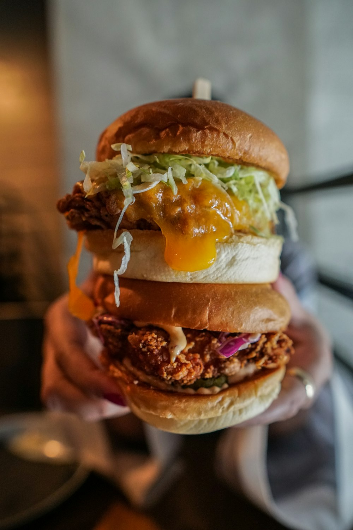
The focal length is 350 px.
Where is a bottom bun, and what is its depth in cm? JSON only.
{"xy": [199, 405], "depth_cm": 18.5}
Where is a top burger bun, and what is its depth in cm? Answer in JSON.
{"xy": [198, 134], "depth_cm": 17.1}
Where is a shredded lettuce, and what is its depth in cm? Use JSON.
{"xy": [181, 170], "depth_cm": 17.5}
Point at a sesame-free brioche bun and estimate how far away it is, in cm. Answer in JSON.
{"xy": [196, 304], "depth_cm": 17.8}
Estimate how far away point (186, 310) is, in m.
0.18
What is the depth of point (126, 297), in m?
0.19
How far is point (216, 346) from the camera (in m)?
0.19
